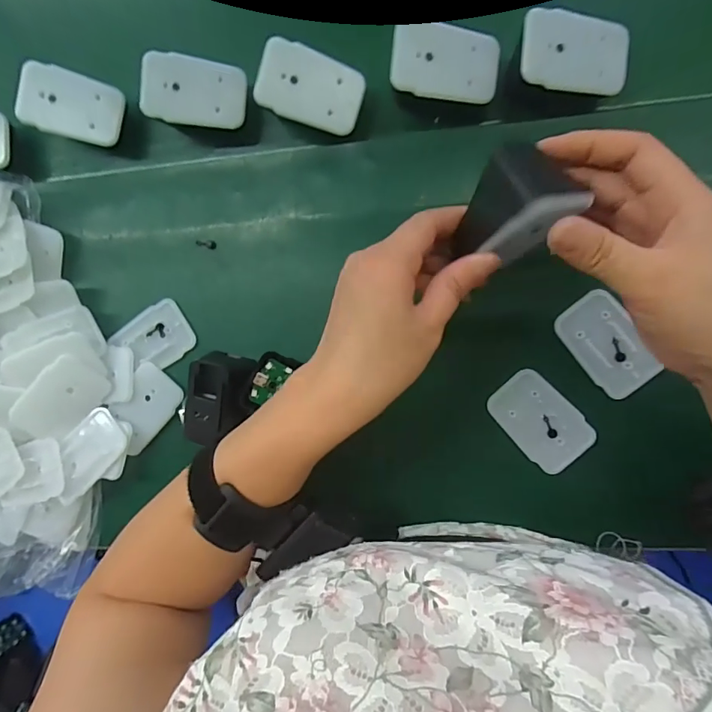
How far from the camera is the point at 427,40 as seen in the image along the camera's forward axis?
0.285 metres

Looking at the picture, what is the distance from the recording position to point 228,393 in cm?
31.1

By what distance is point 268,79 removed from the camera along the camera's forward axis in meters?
0.297

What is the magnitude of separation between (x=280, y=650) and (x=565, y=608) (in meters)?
0.112

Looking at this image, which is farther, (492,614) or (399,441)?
(399,441)

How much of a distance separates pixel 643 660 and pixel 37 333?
15.92 inches

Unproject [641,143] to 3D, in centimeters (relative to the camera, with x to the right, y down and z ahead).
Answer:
(13.3, -9.9, 21.3)

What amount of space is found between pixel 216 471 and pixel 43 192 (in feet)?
0.884

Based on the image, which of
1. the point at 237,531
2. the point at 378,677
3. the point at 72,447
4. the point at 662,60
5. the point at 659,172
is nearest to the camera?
the point at 378,677

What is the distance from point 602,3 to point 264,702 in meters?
0.778

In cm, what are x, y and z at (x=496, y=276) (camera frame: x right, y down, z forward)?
(9.7, -5.5, 31.6)

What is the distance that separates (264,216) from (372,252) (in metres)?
0.139

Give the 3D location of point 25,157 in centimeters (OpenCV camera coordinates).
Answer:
(-26.0, -15.7, 35.9)

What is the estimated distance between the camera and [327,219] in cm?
33.0

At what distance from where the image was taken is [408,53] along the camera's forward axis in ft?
0.930

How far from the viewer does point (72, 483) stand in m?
0.340

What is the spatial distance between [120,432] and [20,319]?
114 millimetres

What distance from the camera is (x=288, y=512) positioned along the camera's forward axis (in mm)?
263

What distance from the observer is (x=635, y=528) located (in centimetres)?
31.2

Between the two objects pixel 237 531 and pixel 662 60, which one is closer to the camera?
pixel 237 531

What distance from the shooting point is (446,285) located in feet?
0.769

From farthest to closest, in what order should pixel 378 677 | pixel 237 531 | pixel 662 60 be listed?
1. pixel 662 60
2. pixel 237 531
3. pixel 378 677
